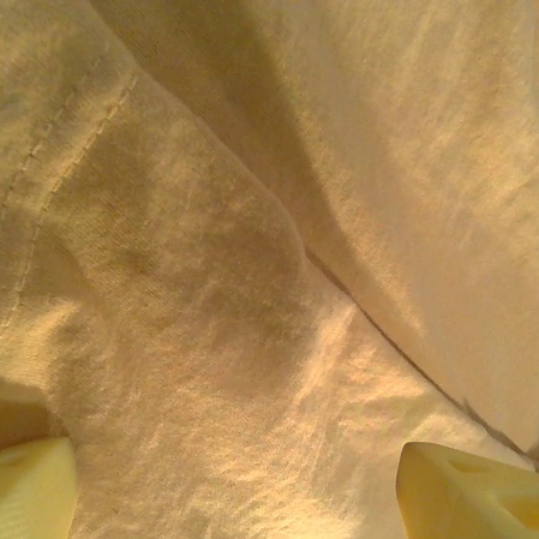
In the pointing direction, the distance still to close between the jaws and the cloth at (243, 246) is 26mm.
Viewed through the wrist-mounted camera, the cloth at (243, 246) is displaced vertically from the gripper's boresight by 36mm up.
